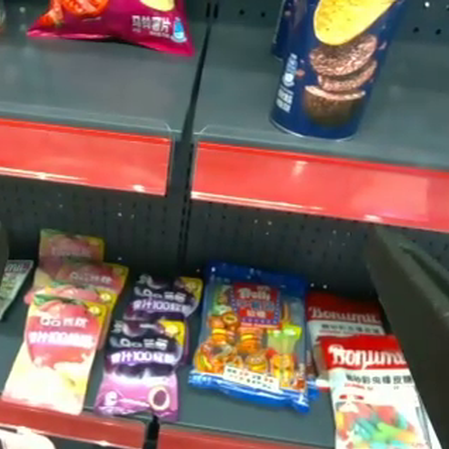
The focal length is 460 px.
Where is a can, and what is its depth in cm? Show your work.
Position in the image: (342, 34)
Opposite edges: (285, 52), (377, 73)
Apparent size = sqrt((377 - 285)^2 + (73 - 52)^2) = 94 px
True size ≈ 6.2 cm
Depth = focal length * true size / apparent size = 460 * 6.2 / 94 = 30.3 cm
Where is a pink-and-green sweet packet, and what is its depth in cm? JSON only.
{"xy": [141, 21], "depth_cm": 44.1}
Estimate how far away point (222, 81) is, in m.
0.403
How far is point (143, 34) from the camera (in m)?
0.448
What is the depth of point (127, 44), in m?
0.463
